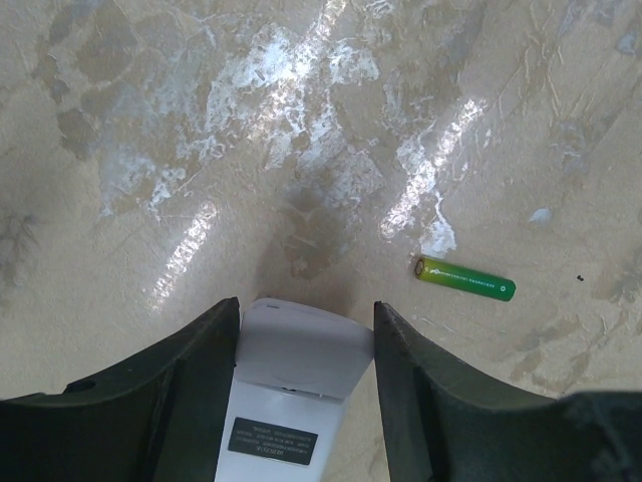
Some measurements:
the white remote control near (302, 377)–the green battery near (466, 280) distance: 8.0 cm.
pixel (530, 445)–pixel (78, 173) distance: 17.9 cm.
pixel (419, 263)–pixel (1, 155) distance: 17.8 cm.
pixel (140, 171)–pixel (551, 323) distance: 19.6 cm.
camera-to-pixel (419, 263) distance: 17.0 cm.
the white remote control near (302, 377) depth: 14.7 cm.
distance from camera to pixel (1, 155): 15.7 cm.
